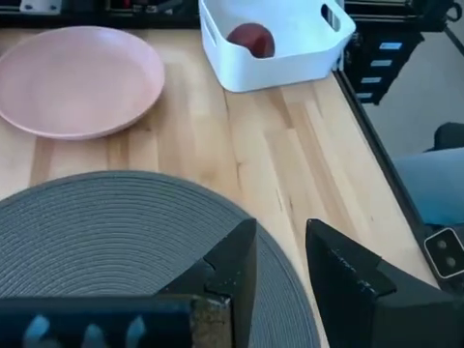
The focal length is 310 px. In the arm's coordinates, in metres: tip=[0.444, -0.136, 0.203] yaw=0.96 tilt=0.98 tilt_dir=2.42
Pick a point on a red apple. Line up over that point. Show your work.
Red apple: pixel (249, 35)
Going straight down, the gripper lands at: (230, 333)
Offset right in the picture: about 0.004 m
Offset up in the picture: about 0.352 m
Picture right, in the arm's axes = (cos(yaw), sin(yaw)) = (cos(0.96), sin(0.96)) = (0.574, 0.819)
Picture up, in the arm's axes = (-sin(yaw), cos(yaw)) = (-0.819, 0.574)
Move = offset right * picture right + offset up * picture up = 0.004 * (0.574, 0.819) + 0.352 * (-0.819, 0.574) = (-0.286, 0.205) m
Goal = tip + move = (0.444, -0.136) + (-0.286, 0.205) = (0.158, 0.069) m
Length of the move = sqrt((-0.286)^2 + 0.205^2) = 0.352 m
Lined up already (within 0.02 m)? 0.352 >= 0.02, so no
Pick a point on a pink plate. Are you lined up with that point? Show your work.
Pink plate: pixel (75, 81)
Going straight down, the gripper lands at: (230, 333)
Offset right in the picture: about -0.216 m
Offset up in the picture: about 0.292 m
Picture right, in the arm's axes = (cos(yaw), sin(yaw)) = (cos(0.96), sin(0.96)) = (0.574, 0.819)
Picture up, in the arm's axes = (-sin(yaw), cos(yaw)) = (-0.819, 0.574)
Move = offset right * picture right + offset up * picture up = -0.216 * (0.574, 0.819) + 0.292 * (-0.819, 0.574) = (-0.363, -0.009) m
Goal = tip + move = (0.444, -0.136) + (-0.363, -0.009) = (0.081, -0.145) m
Length of the move = sqrt((-0.363)^2 + (-0.009)^2) = 0.363 m
Lined up (within 0.02 m)? 0.363 >= 0.02, so no
